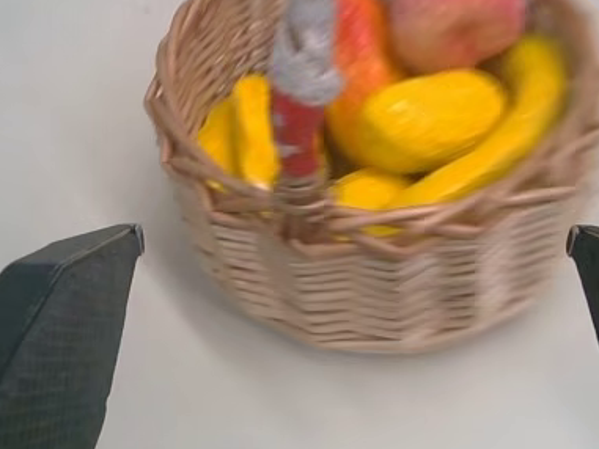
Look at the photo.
Could you estimate how far the wicker basket at (370,269) is from the camera?
Answer:
221 millimeters
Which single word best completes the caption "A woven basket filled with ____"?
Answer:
Fruit
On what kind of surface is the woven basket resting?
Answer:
On a plain, whitish surface
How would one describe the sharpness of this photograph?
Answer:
The photograph is rather soft and blurry, particularly towards the upper right.
